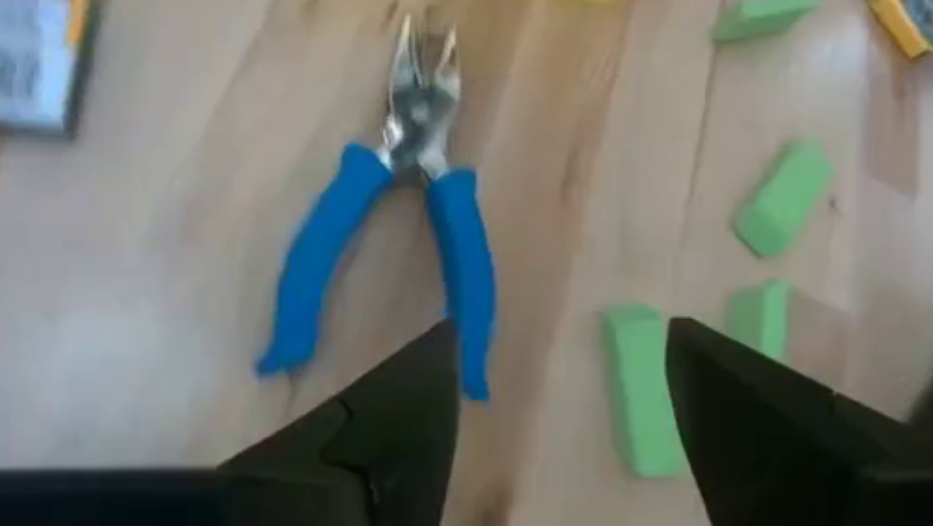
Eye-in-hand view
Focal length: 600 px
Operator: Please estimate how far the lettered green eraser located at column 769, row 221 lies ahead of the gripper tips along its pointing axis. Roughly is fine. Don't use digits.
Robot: One hundred forty-two millimetres.
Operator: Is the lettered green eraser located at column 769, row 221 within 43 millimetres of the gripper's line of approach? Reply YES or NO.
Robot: NO.
